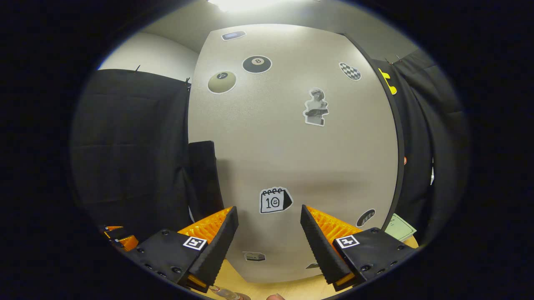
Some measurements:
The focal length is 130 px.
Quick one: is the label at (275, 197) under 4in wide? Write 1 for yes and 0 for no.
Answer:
1
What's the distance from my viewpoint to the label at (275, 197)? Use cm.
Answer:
It's 16.8cm away.
